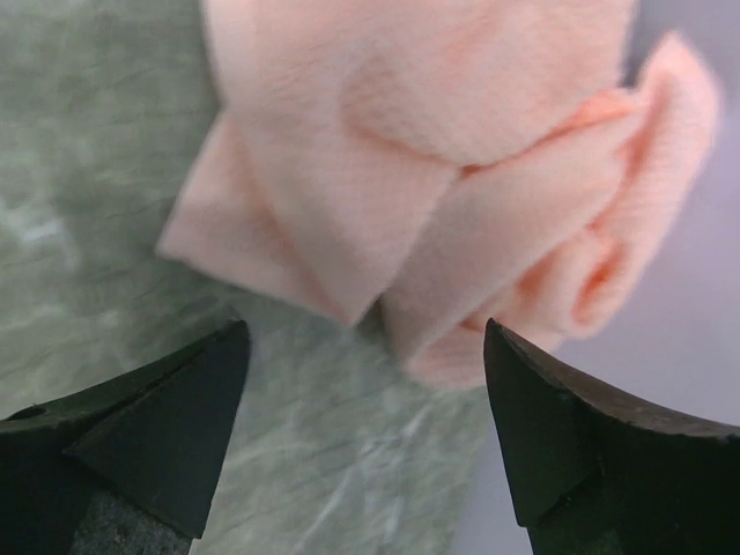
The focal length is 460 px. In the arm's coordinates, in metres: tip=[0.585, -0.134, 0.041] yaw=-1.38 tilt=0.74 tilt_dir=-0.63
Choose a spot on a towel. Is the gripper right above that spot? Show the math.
Towel: at (445, 161)
Spot straight below the gripper: (330, 304)
Error right in the picture ≈ 0.031 m
Error up in the picture ≈ 0.052 m
Picture right, in the arm's axes = (cos(yaw), sin(yaw)) = (cos(-1.38), sin(-1.38)) = (0.190, -0.982)
Picture up, in the arm's axes = (-sin(yaw), cos(yaw)) = (0.982, 0.190)
Move = error right * picture right + error up * picture up = 0.031 * (0.190, -0.982) + 0.052 * (0.982, 0.190) = (0.057, -0.021) m
Target = tip + move = (0.585, -0.134) + (0.057, -0.021) = (0.642, -0.155) m
Length of the move = sqrt(0.057^2 + (-0.021)^2) = 0.061 m
Lined up (within 0.02 m)? 0.061 >= 0.02, so no
